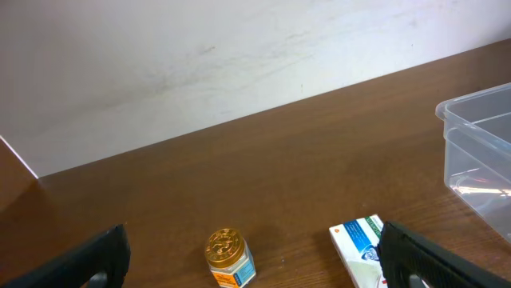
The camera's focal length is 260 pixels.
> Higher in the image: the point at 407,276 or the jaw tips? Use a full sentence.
In the image, the jaw tips appear higher than the point at 407,276.
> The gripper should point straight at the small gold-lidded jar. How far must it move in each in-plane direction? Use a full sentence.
The gripper is lined up with the small gold-lidded jar once it moves 24 mm to the left and 124 mm down.
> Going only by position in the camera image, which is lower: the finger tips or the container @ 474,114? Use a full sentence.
In the camera image, the finger tips appear lower than the container @ 474,114.
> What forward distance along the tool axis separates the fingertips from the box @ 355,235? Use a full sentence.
Measured along the approach axis, the fingertips are short of the box @ 355,235 by 112 mm.
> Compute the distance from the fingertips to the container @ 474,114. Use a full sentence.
The distance separating the container @ 474,114 from the fingertips is 293 mm.
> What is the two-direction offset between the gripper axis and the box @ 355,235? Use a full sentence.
To center the box @ 355,235 on the tool axis, the gripper moves 95 mm to the right and 113 mm down.
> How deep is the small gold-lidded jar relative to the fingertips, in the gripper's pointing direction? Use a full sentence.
The gripper's remaining advance to be level with the small gold-lidded jar is 94 mm.
